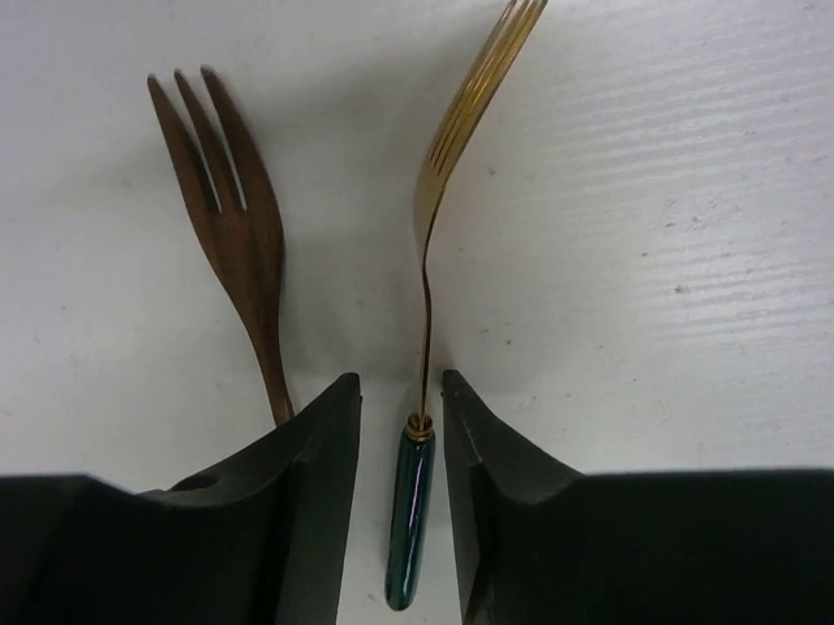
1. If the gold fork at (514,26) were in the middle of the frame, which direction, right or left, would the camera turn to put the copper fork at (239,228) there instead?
left
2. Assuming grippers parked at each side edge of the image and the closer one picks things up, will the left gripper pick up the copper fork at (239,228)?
yes
